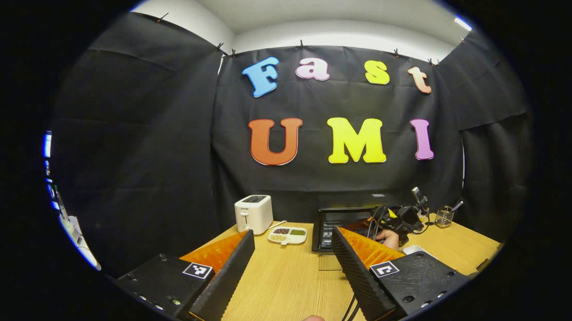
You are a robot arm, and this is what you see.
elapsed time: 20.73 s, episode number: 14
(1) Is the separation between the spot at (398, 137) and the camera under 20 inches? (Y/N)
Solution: N.
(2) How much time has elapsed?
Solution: The elapsed time is 20.73 s.
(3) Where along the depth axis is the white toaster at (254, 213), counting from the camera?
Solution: About 22.9 inches.
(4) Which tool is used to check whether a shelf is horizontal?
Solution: A spirit level
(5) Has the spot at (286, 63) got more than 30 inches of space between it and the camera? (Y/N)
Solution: Y.
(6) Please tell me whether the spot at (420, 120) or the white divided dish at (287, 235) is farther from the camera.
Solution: The spot at (420, 120).
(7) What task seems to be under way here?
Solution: Unclear; perhaps handling items on a table
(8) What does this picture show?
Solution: It shows a fisheye view of an open gripper over a wooden table with a few household items, in front of a black curtain with bright letters on it.
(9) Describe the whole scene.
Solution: Two black gripper jaws with orange inner parts reach over a light wooden table that holds a white toaster, a white divided dish and some dark equipment. Behind the table hang black curtains with colourful letters spelling "Fast UMI". The view is round, as if through a fisheye lens.
